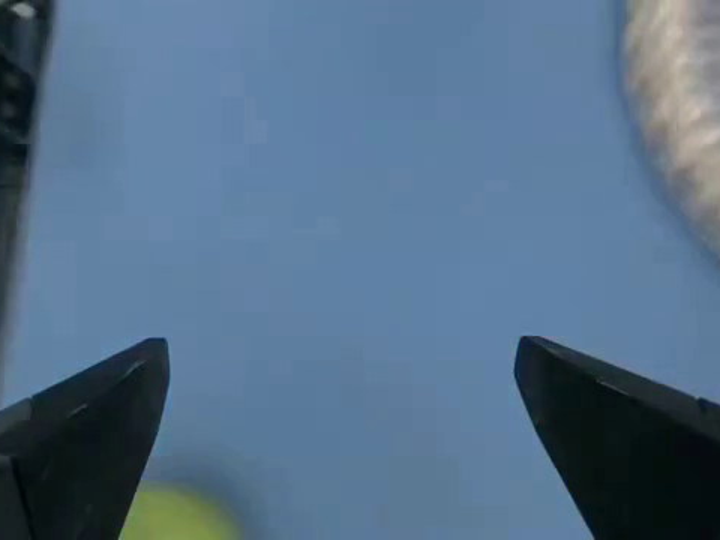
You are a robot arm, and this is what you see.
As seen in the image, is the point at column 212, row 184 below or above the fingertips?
The point at column 212, row 184 appears above the fingertips in the image.
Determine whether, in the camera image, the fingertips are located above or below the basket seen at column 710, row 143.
In the camera image, the fingertips are below the basket seen at column 710, row 143.
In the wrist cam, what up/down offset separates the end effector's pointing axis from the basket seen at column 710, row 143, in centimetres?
Nudge it 3.2 cm up.
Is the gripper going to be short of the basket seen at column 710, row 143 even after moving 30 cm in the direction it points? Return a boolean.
false
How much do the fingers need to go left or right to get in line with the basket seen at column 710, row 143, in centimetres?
Probably 19.9 cm right.
